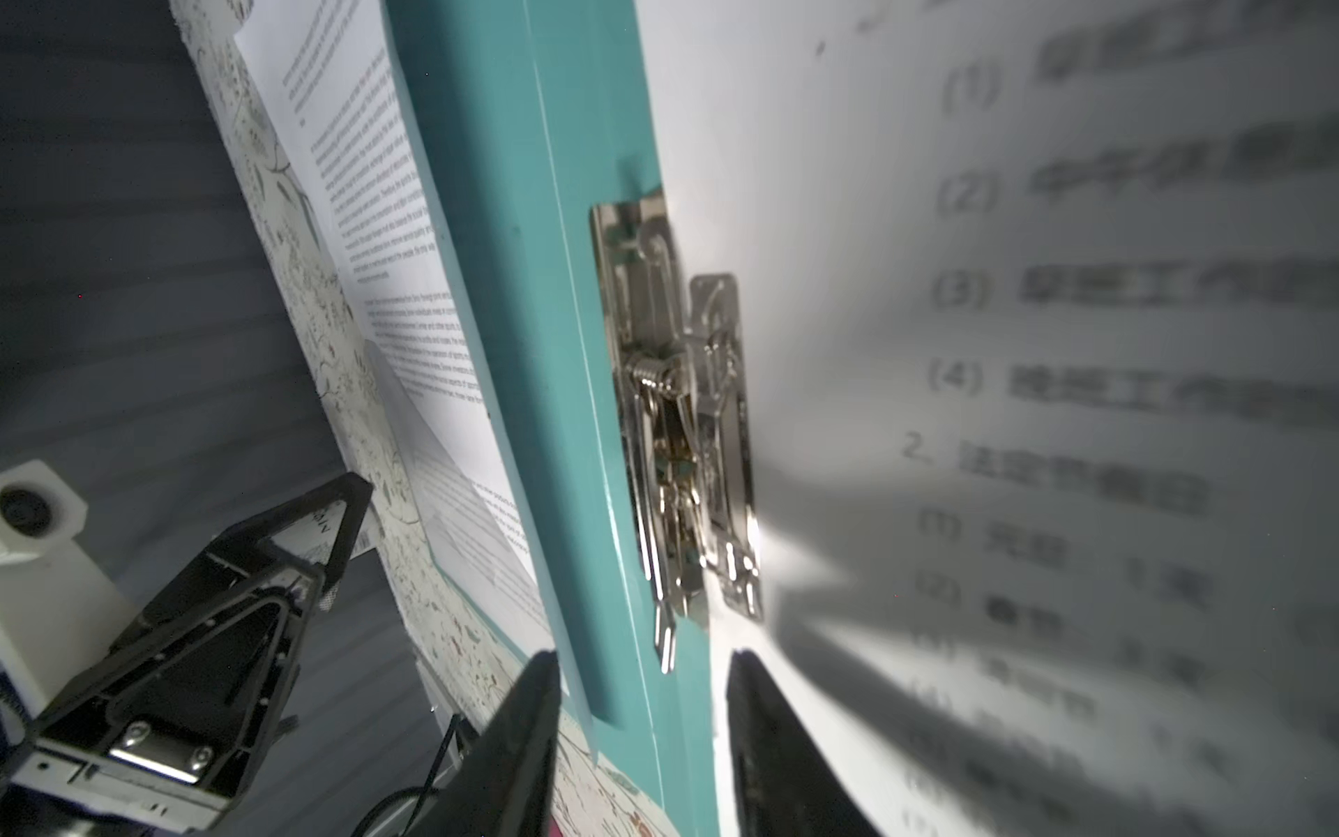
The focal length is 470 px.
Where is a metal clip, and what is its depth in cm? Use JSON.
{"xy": [676, 350], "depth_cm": 9.0}
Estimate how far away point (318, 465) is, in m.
0.56
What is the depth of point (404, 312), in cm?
21.5
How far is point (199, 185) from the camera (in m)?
0.46
